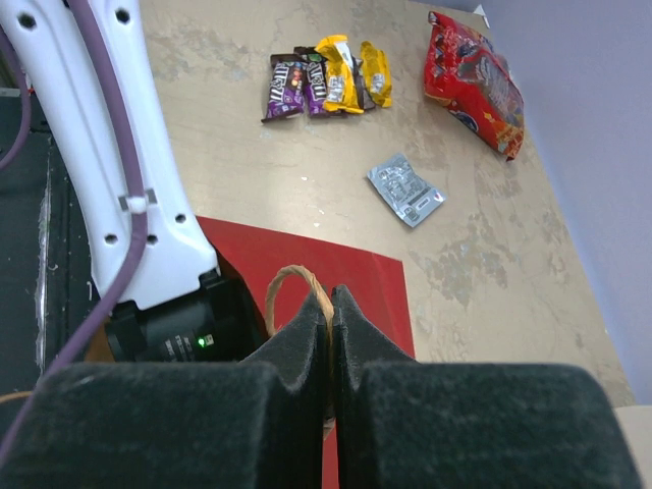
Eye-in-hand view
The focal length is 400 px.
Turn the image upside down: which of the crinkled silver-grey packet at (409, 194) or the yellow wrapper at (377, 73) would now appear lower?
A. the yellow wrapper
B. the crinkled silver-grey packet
A. the yellow wrapper
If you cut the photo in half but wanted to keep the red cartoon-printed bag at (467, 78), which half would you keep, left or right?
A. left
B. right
B. right
